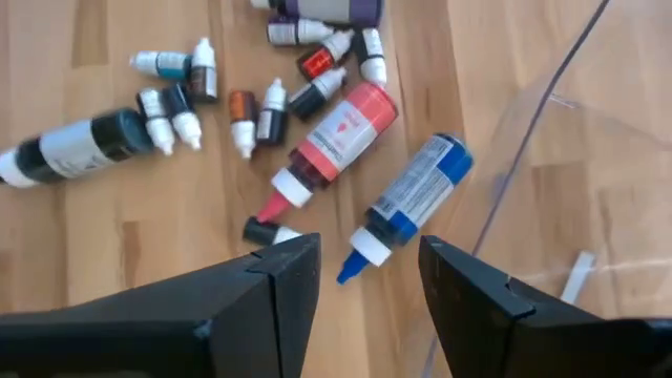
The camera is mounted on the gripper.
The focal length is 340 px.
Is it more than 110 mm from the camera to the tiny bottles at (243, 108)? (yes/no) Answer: yes
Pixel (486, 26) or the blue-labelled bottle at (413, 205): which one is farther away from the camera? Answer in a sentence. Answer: I think pixel (486, 26).
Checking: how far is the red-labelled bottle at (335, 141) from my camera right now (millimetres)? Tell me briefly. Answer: Estimated at 222 mm.
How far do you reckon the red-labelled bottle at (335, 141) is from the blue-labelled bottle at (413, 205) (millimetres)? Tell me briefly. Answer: Estimated: 65 mm.
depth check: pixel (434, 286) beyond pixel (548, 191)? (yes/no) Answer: no
